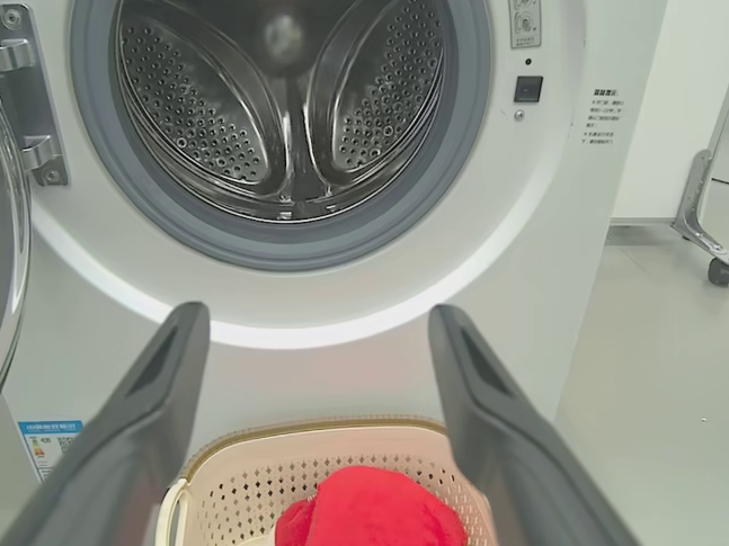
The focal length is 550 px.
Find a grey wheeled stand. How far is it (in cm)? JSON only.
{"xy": [726, 263], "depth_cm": 101.1}
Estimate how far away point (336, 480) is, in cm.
48.2
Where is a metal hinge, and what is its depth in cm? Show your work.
Pixel: (15, 61)
Edges: (1, 4), (41, 184)
Apparent size = √((41 − 1)² + (184 − 4)²) = 184 px
Physical size ≈ 13.1 cm
Depth = focal length × physical size / apparent size = 550 × 13.1 / 184 = 39.2 cm
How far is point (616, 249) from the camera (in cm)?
114.5
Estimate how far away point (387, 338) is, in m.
0.54
